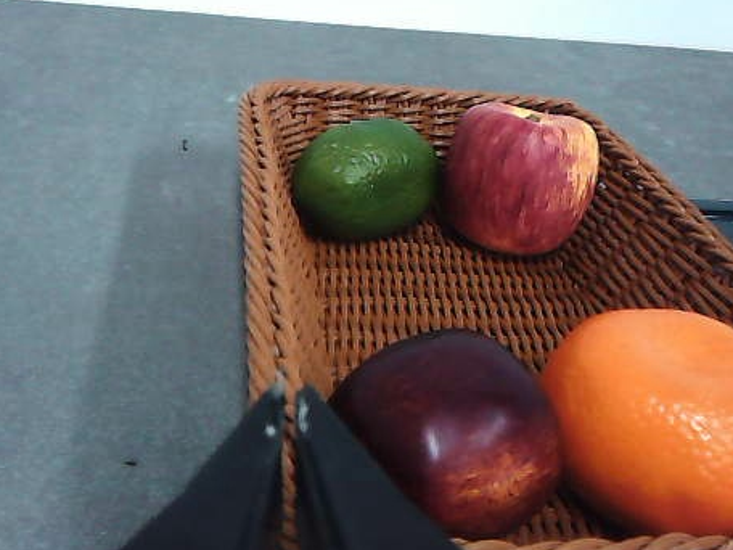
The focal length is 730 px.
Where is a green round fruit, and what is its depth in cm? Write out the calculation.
Position in the image: (368, 176)
Opposite edges: (357, 120), (374, 238)
Span in the image = sqrt((374 - 357)**2 + (238 - 120)**2) = 119 px
True span ~ 5.7 cm
Depth = focal length * true span / span in the image = 730 * 5.7 / 119 = 35.0 cm
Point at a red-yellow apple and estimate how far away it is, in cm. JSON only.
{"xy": [521, 176], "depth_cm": 33.1}
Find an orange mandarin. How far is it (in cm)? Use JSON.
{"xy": [674, 418], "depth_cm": 20.6}
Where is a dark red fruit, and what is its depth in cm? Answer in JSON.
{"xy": [454, 430], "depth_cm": 19.5}
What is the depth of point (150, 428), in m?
0.270
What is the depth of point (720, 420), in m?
0.204
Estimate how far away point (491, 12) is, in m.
0.726
